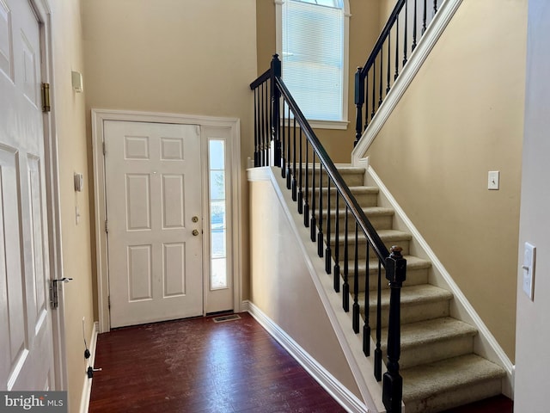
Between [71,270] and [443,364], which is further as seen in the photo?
[443,364]

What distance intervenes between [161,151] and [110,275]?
1272 mm

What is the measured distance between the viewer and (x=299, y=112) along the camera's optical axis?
285 cm

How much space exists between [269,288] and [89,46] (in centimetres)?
271

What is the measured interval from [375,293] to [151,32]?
10.0ft

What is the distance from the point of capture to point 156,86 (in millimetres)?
3428

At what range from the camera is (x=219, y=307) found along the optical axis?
3.78 m

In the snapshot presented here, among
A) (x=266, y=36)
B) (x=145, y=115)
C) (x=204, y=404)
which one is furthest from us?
(x=266, y=36)

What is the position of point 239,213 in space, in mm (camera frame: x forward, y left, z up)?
(3785, 375, -77)

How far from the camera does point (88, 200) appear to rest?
322 cm

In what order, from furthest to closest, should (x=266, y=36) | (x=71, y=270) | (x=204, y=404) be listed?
(x=266, y=36)
(x=204, y=404)
(x=71, y=270)

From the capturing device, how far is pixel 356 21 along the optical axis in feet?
15.9

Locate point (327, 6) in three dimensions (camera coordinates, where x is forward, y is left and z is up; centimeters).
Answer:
(468, -69, 259)

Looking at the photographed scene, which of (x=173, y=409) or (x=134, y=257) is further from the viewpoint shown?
(x=134, y=257)

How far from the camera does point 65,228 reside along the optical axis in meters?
1.76

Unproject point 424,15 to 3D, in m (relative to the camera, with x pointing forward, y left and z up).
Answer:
(3.02, -1.26, 1.60)

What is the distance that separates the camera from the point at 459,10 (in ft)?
8.67

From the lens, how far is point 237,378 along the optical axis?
2.54 m

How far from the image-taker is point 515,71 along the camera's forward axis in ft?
7.33

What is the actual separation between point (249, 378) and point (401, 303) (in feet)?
3.91

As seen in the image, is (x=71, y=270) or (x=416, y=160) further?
(x=416, y=160)

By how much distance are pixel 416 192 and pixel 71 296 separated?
2.62 metres

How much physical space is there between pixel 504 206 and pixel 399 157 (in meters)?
1.13
